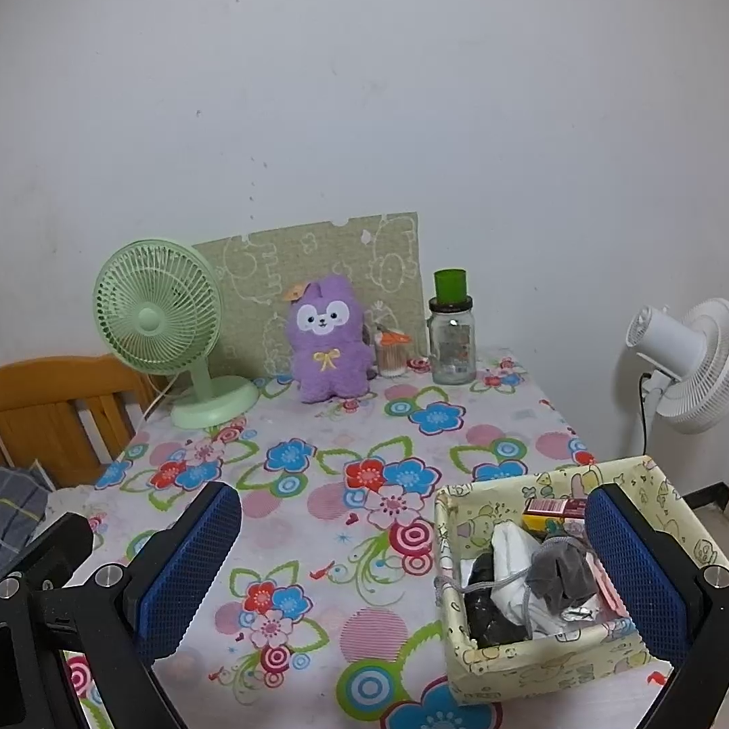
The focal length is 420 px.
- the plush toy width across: 0.126 m
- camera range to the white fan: 0.677 m
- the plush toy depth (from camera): 0.680 m
